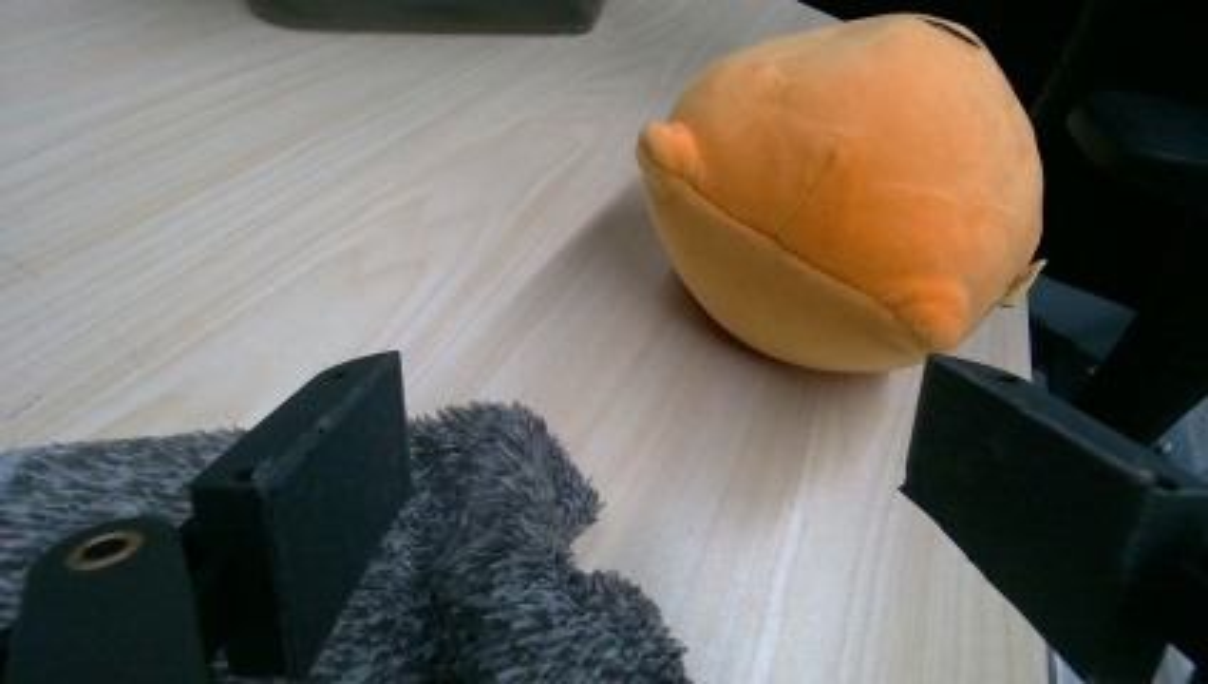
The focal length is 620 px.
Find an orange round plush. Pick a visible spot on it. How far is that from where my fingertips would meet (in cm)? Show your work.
Where the fingertips would meet: at (656, 383), depth ~ 11.4 cm
Orange round plush: at (841, 183), depth ~ 16.7 cm
Ahead = object depth - fingertip depth = 16.7 - 11.4 = 5.3 cm
Right of the fingertips ~ 5.5 cm
Down from the fingertips ~ -5.0 cm
Straight-line distance = sqrt(ahead**2 + right**2 + down**2) = sqrt(5.3**2 + 5.5**2 + (-5.0)**2) = 9.1 cm
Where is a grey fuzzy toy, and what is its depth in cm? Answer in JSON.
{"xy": [485, 568], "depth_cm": 11.8}
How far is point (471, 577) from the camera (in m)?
0.118
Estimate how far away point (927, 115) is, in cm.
16.9
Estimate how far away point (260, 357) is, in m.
0.186
